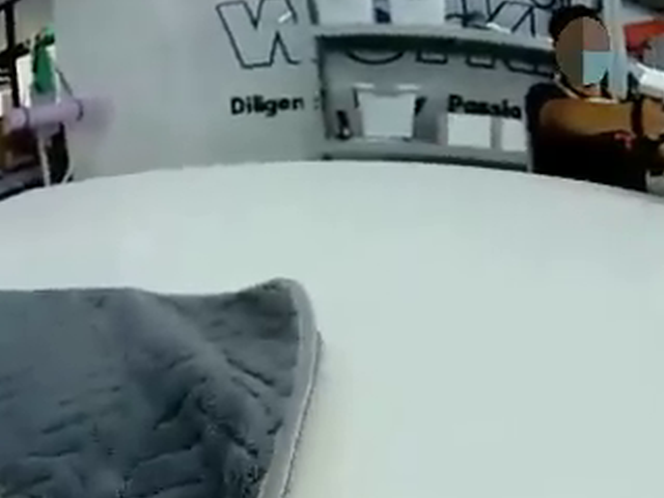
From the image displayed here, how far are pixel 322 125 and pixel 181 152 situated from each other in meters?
0.904

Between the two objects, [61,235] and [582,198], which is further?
[582,198]

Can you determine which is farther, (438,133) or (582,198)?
(438,133)

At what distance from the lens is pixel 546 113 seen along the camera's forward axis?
1097 millimetres

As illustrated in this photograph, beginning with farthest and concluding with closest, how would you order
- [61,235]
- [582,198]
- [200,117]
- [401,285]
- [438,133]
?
1. [200,117]
2. [438,133]
3. [582,198]
4. [61,235]
5. [401,285]

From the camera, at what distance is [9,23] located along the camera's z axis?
2.826m

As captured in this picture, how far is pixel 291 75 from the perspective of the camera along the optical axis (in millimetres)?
2501

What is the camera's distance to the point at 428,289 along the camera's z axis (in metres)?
0.305

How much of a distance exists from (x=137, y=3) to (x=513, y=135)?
2.295 metres

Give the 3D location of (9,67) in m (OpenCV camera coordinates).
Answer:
(-2.768, -1.842, 2.969)

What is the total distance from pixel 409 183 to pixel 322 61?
2.006 meters

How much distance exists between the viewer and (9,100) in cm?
307.7

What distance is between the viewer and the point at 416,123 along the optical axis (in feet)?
8.233

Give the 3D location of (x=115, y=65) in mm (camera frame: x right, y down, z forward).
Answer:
(-1308, -1250, 2411)

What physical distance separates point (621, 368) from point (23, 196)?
1256mm

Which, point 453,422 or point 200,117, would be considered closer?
point 453,422

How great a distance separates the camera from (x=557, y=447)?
6.04 inches

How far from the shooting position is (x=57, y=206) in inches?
28.04

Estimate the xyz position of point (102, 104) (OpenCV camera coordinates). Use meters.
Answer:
(-1.427, -1.008, 2.485)

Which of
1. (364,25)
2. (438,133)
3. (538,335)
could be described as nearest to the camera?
(538,335)

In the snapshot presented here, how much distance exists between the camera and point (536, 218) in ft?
1.691

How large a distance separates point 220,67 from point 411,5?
49.94 inches

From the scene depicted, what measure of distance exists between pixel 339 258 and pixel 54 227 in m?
0.435
